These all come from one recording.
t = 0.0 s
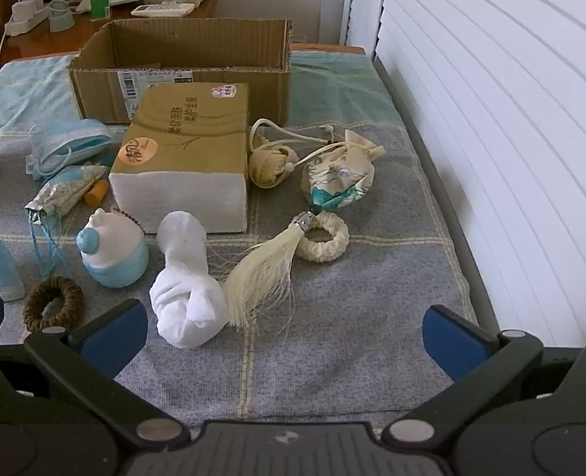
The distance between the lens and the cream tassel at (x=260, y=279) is 277 mm.
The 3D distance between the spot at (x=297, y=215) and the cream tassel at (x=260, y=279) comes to 75 mm.
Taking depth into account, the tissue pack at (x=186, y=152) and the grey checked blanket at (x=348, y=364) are 175 mm apart.
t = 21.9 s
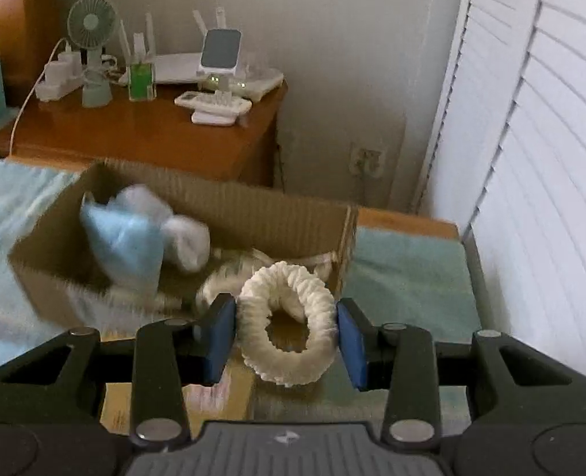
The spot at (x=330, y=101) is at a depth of 909 mm.
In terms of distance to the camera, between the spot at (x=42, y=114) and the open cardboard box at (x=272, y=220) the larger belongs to the spot at (x=42, y=114).
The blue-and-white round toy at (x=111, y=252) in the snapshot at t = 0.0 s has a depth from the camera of 252 mm.
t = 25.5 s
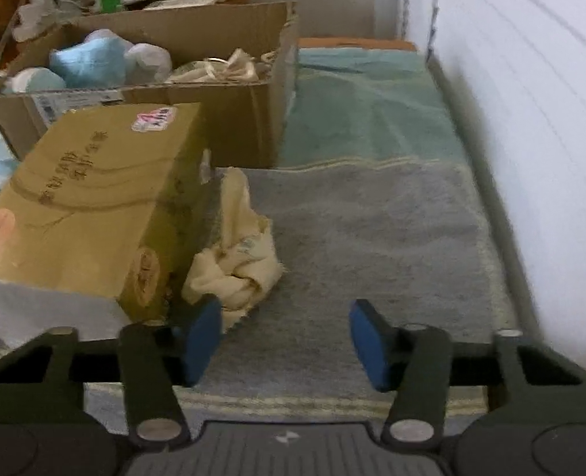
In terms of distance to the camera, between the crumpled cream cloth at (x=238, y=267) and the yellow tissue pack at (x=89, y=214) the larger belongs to the crumpled cream cloth.
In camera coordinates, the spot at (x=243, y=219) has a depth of 198 mm.
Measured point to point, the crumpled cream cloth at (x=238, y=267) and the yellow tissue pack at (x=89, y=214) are 69 mm apart.
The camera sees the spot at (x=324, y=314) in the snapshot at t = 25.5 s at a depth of 190 mm.
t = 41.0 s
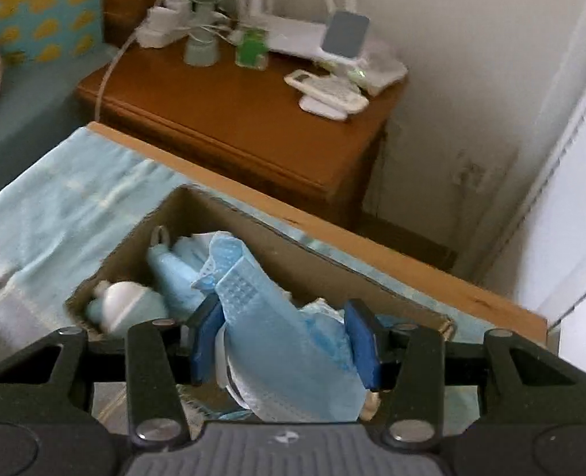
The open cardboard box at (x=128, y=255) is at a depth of 290 mm.
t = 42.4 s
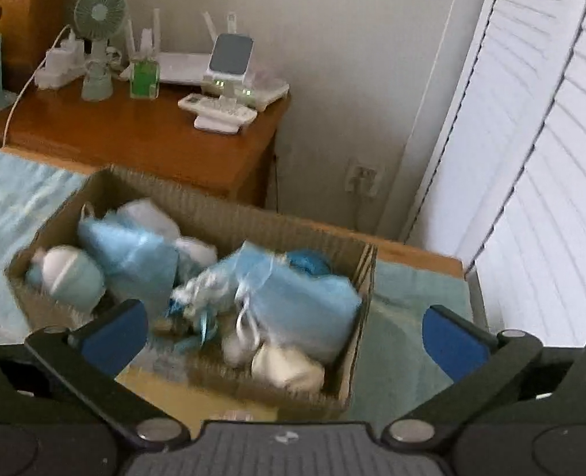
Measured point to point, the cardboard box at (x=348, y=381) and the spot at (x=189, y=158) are 458 mm apart.
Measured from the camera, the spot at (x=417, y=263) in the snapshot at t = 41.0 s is 392 mm away.
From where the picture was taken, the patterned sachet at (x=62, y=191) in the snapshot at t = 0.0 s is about 309 mm away.
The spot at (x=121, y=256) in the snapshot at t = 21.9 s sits 292 mm from the camera.
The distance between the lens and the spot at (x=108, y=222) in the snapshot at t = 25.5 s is 159 mm.
